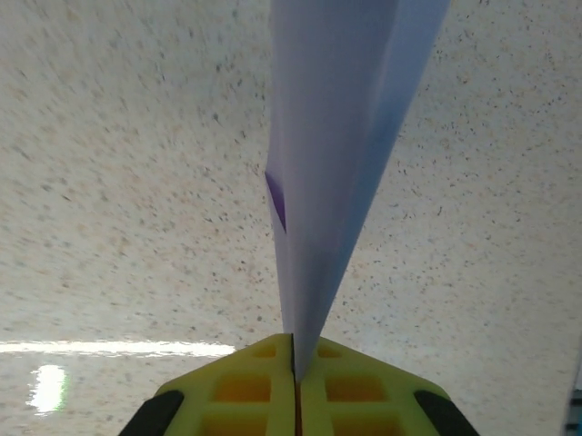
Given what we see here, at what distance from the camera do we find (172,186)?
0.760 feet

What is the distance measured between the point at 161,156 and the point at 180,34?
0.255ft

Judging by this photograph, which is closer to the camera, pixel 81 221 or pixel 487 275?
pixel 81 221

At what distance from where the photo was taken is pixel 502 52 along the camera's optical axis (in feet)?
0.964

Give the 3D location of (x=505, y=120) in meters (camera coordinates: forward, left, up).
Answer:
(0.303, -0.183, 0.087)

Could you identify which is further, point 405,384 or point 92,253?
point 92,253

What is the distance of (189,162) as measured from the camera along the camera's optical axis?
0.233 meters

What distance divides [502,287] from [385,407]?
0.322 metres

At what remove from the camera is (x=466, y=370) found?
32.4 centimetres

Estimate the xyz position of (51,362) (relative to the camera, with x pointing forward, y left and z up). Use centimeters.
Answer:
(22.3, 15.3, -8.9)

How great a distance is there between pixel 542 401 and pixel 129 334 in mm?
398

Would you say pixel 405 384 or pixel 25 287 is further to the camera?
pixel 25 287

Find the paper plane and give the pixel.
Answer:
[332,136]

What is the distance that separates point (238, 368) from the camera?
0.233 feet

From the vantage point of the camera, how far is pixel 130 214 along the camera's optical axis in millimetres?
226

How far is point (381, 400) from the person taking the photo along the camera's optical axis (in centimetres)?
6.3

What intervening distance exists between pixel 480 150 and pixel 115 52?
0.929ft

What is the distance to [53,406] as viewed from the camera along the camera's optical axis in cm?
22.6
